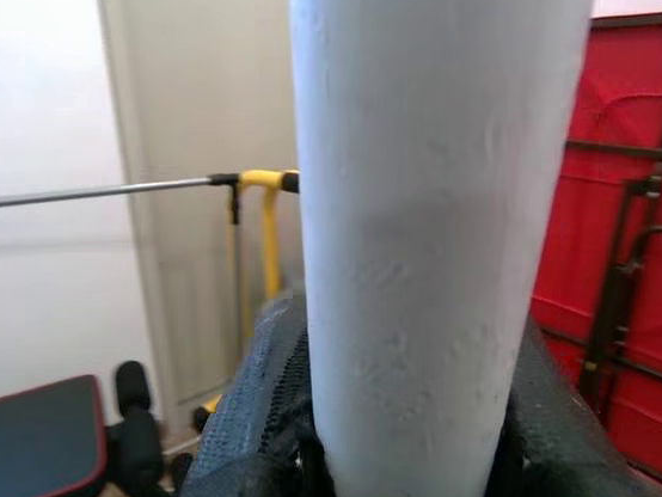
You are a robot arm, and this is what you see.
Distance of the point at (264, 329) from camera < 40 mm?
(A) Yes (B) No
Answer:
(B) No
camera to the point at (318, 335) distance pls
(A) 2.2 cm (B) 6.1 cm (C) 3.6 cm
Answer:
(B) 6.1 cm
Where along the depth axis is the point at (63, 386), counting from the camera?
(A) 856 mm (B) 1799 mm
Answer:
(A) 856 mm
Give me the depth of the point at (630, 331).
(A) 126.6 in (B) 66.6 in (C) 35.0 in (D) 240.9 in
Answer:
(C) 35.0 in
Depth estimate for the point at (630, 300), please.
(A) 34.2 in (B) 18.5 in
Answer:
(A) 34.2 in
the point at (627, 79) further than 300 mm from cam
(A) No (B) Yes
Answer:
(B) Yes
